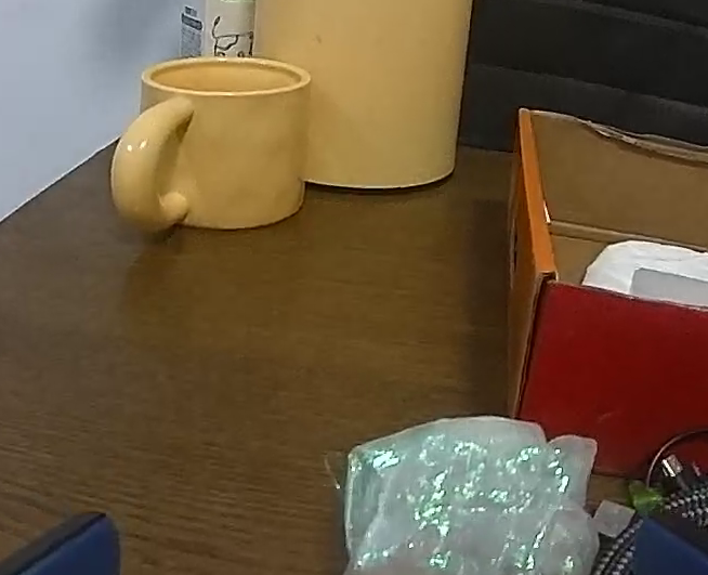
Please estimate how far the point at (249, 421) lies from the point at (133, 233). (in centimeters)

Approximately 17.8 centimeters.

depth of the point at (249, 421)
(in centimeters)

The depth is 28.6 centimeters.

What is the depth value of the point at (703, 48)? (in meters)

That's 0.559 meters.

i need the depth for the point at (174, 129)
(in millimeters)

388 millimeters or so.

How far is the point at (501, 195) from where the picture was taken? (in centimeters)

The point at (501, 195) sits about 52.3 centimeters away.

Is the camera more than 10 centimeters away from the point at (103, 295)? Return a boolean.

True

